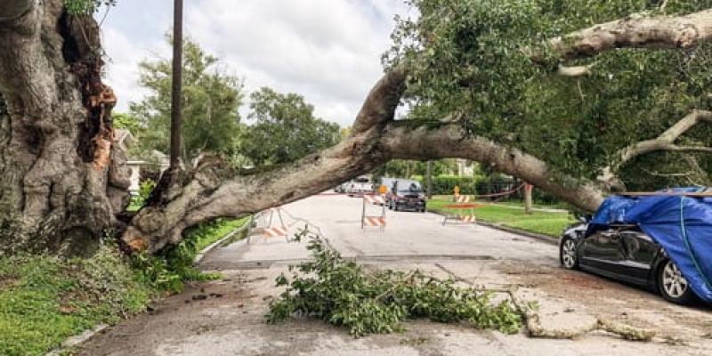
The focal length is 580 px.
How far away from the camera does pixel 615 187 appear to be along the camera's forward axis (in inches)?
433

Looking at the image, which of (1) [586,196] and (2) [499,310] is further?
(1) [586,196]

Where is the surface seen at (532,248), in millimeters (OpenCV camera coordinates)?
(4683, 1875, 15445)

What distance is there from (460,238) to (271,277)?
352 inches

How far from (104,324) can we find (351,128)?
5.25m

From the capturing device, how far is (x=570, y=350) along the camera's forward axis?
18.8 feet

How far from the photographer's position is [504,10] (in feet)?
22.9

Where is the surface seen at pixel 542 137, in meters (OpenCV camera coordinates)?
(3.41, -0.74, 10.66)

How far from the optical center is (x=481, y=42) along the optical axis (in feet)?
23.7

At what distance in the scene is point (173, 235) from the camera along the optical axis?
9523 mm

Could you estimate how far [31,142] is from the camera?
880cm

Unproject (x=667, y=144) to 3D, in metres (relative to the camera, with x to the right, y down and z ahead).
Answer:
(6.21, -0.66, 11.60)

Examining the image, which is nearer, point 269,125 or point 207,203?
point 207,203

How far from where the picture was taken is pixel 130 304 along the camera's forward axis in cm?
761

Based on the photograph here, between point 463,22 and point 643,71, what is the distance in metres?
4.28

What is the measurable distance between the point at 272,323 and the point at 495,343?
2.58 meters

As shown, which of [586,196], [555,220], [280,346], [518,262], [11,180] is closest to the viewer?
[280,346]

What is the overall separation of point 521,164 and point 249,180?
4770mm

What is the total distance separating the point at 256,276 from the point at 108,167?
10.7 feet

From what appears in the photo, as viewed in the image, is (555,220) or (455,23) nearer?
(455,23)

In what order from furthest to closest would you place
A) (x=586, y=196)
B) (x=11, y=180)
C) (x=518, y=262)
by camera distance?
(x=518, y=262) → (x=586, y=196) → (x=11, y=180)

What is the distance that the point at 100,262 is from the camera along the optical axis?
806cm

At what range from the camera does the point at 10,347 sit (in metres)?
5.22
